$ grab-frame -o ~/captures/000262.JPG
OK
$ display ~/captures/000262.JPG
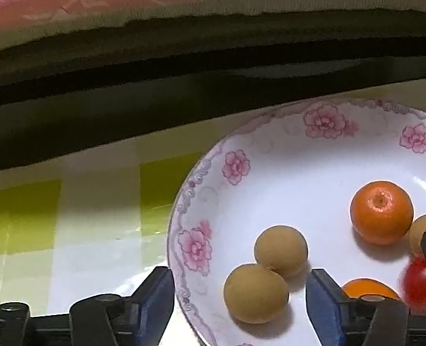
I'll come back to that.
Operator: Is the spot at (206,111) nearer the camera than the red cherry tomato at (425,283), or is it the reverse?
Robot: the red cherry tomato at (425,283)
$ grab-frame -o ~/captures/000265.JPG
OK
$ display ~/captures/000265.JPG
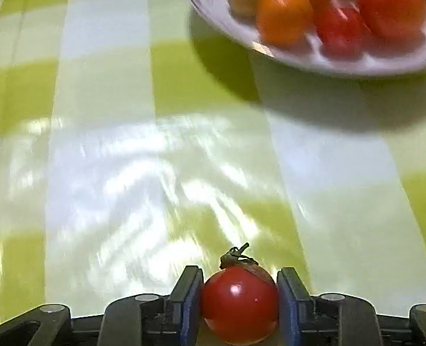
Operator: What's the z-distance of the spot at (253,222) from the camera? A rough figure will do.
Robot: 187mm
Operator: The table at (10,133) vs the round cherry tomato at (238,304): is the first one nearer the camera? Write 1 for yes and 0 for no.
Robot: 0
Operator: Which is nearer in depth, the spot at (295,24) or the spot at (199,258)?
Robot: the spot at (199,258)
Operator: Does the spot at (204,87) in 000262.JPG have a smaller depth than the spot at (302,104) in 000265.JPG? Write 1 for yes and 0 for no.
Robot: 0
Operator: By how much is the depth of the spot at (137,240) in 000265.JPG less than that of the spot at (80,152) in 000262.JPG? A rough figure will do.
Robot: 111mm
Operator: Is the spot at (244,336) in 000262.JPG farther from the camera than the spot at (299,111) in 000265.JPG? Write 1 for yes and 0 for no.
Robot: 0
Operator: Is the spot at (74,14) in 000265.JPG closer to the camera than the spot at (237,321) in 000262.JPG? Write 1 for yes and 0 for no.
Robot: 0
